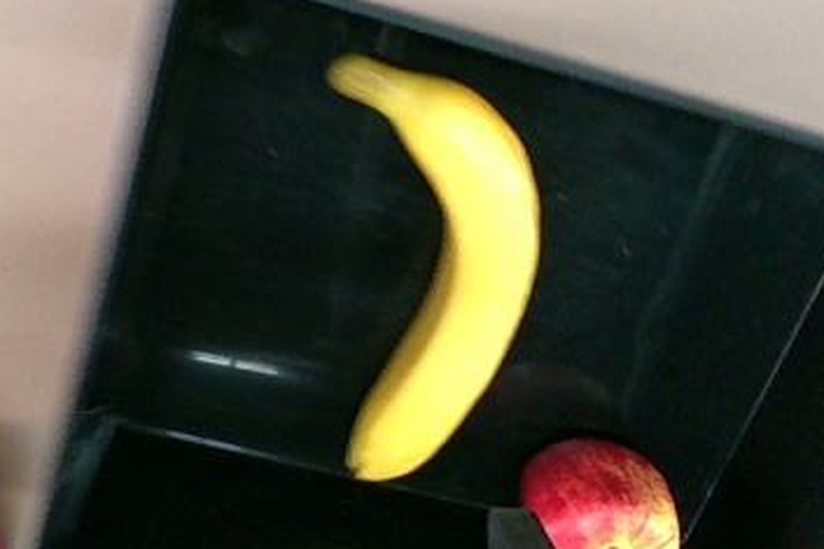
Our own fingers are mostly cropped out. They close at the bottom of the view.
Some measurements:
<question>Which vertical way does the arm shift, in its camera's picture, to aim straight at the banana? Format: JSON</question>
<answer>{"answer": "up"}</answer>
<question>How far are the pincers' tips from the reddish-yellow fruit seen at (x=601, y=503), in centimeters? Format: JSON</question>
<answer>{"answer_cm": 27.7}</answer>
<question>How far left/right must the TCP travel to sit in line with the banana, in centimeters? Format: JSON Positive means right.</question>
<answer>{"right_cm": 7.7}</answer>
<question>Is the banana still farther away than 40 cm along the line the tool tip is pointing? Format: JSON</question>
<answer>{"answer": false}</answer>
